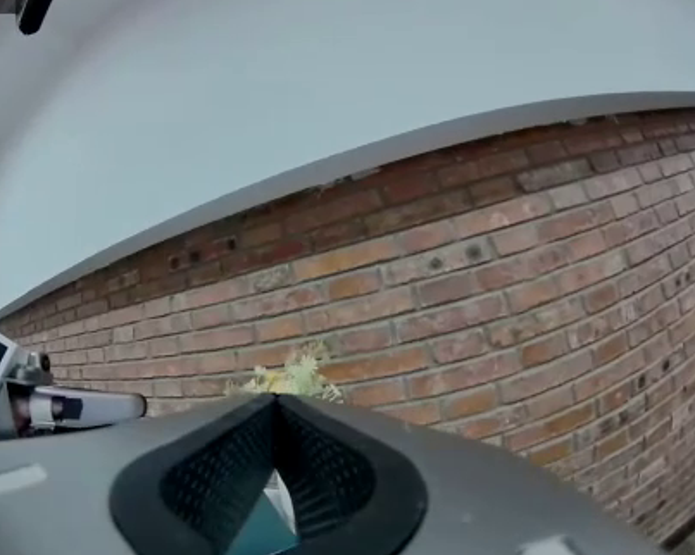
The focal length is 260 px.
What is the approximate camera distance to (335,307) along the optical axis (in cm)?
57.0

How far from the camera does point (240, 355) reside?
1.896 feet

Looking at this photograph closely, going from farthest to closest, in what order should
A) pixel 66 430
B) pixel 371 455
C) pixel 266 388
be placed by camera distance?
pixel 266 388, pixel 66 430, pixel 371 455

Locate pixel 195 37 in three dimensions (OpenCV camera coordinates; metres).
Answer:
(-0.435, -0.791, 0.554)

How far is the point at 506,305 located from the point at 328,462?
57.1 cm

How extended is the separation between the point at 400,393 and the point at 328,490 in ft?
1.657

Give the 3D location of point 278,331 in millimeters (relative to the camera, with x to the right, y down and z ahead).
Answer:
(-155, 127, 577)

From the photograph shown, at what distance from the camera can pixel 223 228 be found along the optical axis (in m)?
0.620

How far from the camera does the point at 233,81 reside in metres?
0.509

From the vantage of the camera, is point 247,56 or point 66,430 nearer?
point 66,430

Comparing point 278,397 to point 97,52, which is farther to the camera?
point 97,52

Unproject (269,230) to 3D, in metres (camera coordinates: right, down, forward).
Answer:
(-0.186, -0.117, 0.606)

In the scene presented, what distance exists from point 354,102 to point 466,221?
0.339 m

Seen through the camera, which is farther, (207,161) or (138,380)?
(138,380)

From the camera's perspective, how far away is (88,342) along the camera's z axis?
2.098 ft

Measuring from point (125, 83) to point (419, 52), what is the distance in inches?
38.01

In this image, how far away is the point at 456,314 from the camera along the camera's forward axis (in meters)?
0.545

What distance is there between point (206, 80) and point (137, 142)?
0.268 meters

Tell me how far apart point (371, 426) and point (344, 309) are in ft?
1.591

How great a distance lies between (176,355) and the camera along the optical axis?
1.950 feet

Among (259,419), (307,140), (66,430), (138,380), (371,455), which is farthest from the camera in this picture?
(138,380)

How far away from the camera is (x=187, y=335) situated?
599mm

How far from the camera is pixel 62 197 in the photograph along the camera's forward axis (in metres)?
0.547
